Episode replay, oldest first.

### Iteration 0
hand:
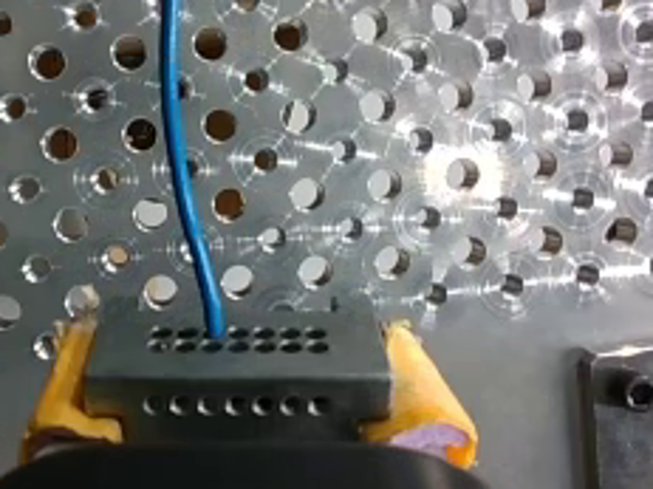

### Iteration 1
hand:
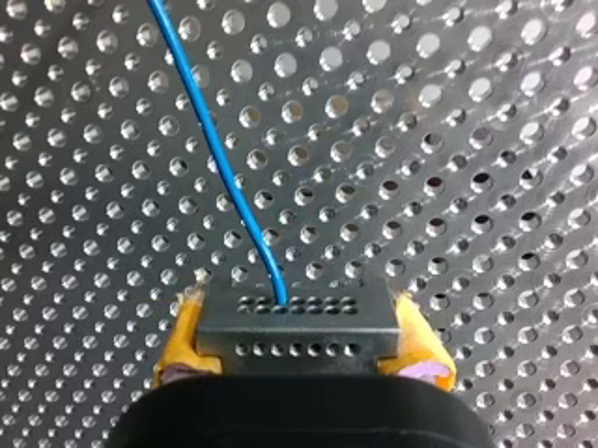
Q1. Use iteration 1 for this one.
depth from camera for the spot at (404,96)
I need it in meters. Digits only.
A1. 0.242

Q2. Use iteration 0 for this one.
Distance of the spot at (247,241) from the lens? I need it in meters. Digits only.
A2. 0.215


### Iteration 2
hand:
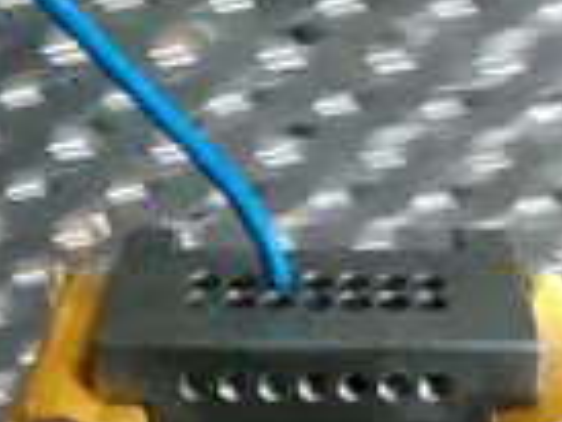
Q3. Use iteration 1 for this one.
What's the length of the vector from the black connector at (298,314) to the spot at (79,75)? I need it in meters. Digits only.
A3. 0.194

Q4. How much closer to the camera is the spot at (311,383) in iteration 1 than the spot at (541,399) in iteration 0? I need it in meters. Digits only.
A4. 0.138

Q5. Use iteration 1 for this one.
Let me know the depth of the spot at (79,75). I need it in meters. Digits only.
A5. 0.264

